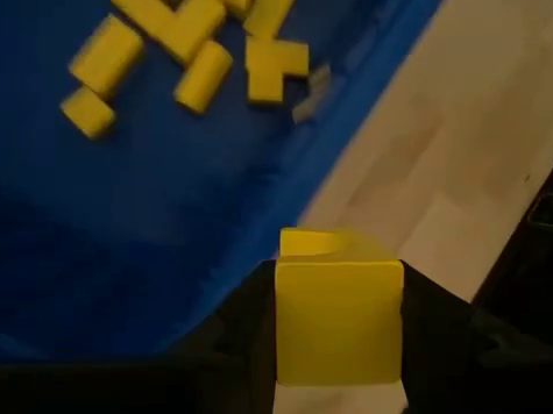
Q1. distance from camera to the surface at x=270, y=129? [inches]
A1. Roughly 15 in from the viewpoint.

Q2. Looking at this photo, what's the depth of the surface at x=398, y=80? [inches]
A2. Its depth is about 16 in.

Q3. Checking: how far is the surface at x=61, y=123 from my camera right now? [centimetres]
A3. That's 35 cm.

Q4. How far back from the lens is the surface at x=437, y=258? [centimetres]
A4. The depth is 43 cm.

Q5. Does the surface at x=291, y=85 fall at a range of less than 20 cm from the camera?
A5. no

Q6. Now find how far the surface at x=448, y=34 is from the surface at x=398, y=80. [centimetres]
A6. Somewhere around 8 cm.

